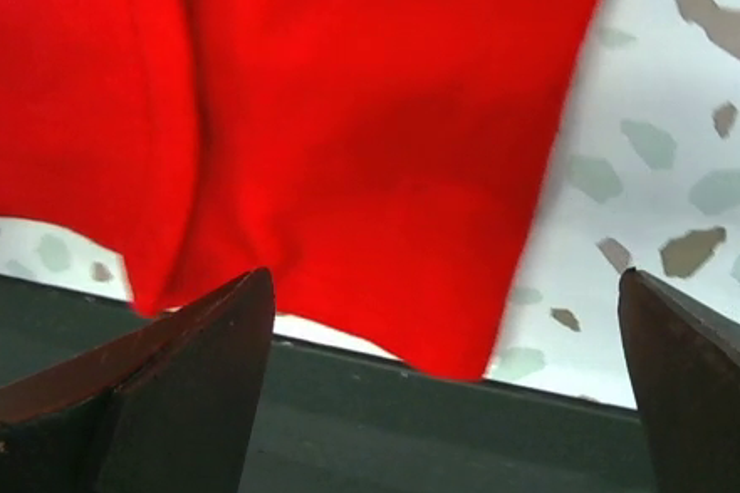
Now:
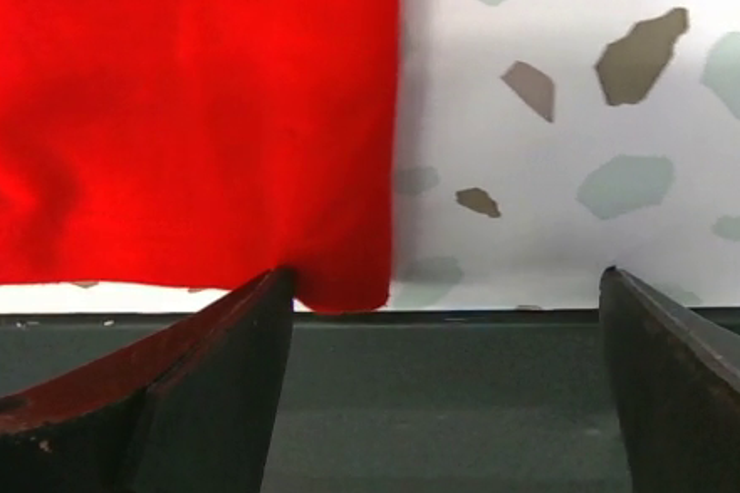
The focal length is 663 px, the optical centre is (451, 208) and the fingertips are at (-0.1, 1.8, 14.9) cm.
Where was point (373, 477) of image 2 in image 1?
out of view
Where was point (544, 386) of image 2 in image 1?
[589, 457]
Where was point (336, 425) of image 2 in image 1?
[427, 452]
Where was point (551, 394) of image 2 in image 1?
[593, 465]
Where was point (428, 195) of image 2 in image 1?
[533, 306]
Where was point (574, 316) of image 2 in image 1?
[621, 410]
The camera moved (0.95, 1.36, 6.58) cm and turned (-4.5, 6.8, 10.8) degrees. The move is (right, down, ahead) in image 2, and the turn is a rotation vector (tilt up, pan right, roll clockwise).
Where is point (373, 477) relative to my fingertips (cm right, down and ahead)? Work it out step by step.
In image 1: out of view, so can't triangulate
Depth ≈ 19.7 cm
Right of the camera = (x - centre x) × depth / focal length = (373 - 451) × 19.7 / 663 = -2.3 cm
Down from the camera = (y - centre y) × depth / focal length = (477 - 208) × 19.7 / 663 = 8.0 cm
Offset = (right, down, depth) - fingertips = (-2.3, 8.0, 19.7) - (-0.1, 1.8, 14.9) = (-2.2, 6.2, 4.8) cm
Between the fingers? no
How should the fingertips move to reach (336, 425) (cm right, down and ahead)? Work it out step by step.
In image 1: (427, 452)
Lens distortion: small
Without the rotation = (427, 452) rotated by (4.5, -6.8, -10.8) degrees = (390, 404)
Disparity in x = 390 - 336 = 54 px
Pixels from centre = 390 - 451 = -61 px
Depth = (focal length × move right - pixels from centre × move ahead) / disparity = (663 × 0.95 - (-61) × 6.58) / 54 = (629.85 - (-401.38)) / 54 = 1031.23 / 54 = 19.1 cm
Right of the camera = (x - centre x) × depth / focal length = (336 - 451) × 19.1 / 663 = -3.3 cm
Down from the camera = (y - centre y) × depth / focal length = (425 - 208) × 19.1 / 663 = 6.3 cm
Offset = (right, down, depth) - fingertips = (-3.3, 6.3, 19.1) - (-0.1, 1.8, 14.9) = (-3.2, 4.5, 4.2) cm
Between the fingers? no
